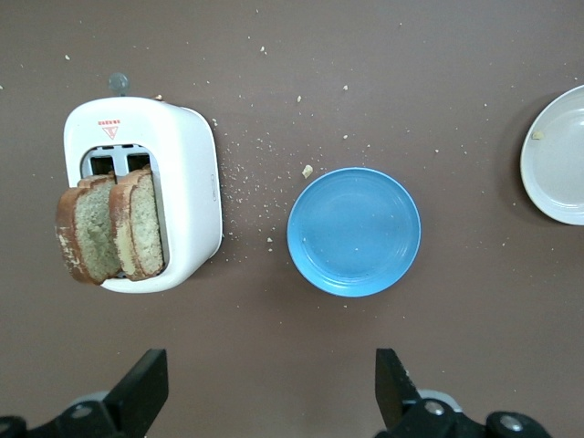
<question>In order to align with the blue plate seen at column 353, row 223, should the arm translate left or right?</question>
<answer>Looks like right.</answer>
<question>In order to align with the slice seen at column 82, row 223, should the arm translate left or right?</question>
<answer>Looks like left.</answer>
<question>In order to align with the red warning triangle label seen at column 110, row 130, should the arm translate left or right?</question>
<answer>Looks like left.</answer>
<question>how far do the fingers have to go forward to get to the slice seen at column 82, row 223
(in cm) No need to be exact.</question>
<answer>18 cm in the pointing direction.</answer>
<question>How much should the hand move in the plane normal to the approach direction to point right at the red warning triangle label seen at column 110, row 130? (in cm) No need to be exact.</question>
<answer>Go 19 cm left and 14 cm up.</answer>
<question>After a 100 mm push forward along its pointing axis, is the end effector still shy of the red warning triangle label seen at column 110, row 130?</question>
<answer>Yes.</answer>
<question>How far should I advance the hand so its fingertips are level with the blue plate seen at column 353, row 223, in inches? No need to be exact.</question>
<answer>The blue plate seen at column 353, row 223 is 15 in ahead.</answer>
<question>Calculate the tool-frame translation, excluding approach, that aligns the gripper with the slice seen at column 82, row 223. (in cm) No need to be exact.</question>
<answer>Shift 20 cm left and 5 cm up.</answer>
